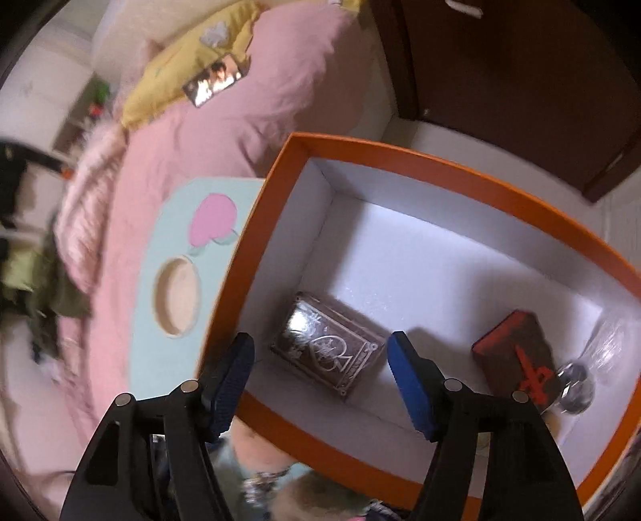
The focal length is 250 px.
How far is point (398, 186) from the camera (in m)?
0.111
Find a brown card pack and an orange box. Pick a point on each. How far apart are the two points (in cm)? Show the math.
Brown card pack: pixel (329, 349), depth ≈ 12.5 cm
Orange box: pixel (439, 164), depth ≈ 7.9 cm
Gap across the image ≈ 9.1 cm
Depth gap = 12.5 − 7.9 = 4.6 cm
Total distance = √(gap across the image² + depth gap²) = √(9.1² + 4.6²) = 10.2 cm
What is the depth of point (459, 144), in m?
0.653
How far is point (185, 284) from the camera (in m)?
0.211
